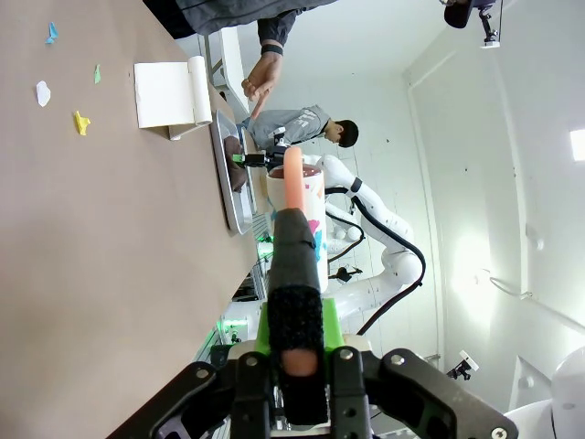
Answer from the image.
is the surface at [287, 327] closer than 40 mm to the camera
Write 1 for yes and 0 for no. 0
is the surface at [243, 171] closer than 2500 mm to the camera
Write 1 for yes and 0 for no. 1
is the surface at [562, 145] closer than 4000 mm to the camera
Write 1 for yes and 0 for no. 1
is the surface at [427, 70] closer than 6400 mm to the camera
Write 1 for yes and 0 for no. 1
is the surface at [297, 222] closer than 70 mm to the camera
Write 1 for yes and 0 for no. 0
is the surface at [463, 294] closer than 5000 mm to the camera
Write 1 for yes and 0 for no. 1
